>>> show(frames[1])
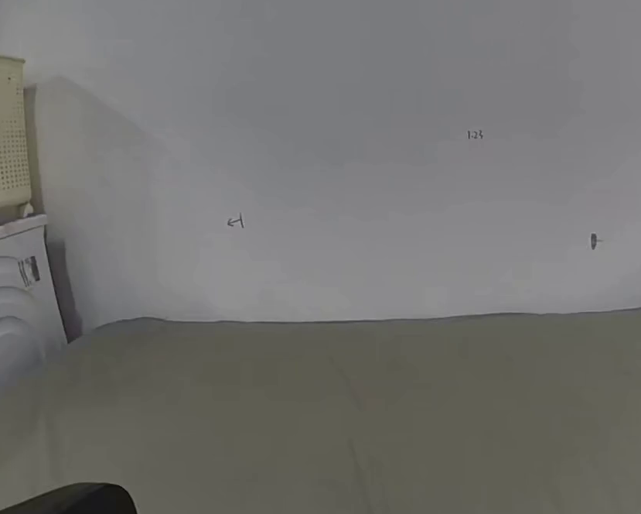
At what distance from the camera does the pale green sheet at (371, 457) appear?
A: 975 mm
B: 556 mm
B
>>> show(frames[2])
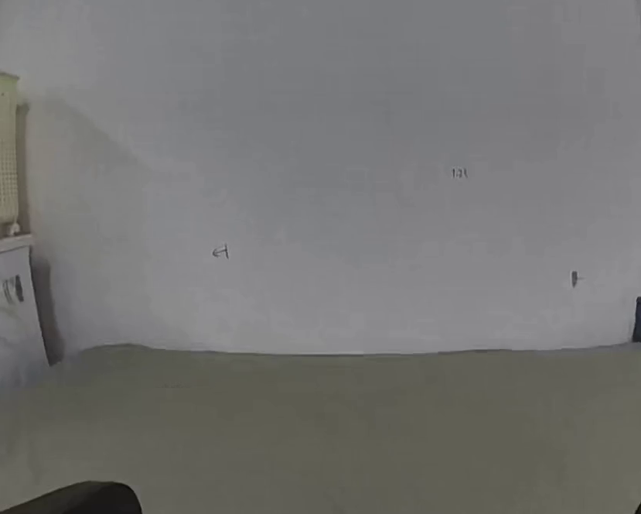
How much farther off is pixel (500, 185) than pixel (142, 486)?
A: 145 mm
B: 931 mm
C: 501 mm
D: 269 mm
C
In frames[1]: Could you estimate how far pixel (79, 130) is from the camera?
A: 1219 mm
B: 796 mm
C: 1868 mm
A
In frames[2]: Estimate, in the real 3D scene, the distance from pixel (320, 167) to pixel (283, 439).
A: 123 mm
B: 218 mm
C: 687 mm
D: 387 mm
C
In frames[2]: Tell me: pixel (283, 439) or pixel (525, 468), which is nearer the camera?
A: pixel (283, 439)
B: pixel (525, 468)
B
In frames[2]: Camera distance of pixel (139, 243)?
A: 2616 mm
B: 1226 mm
B
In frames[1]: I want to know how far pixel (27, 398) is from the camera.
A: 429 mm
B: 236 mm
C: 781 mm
C
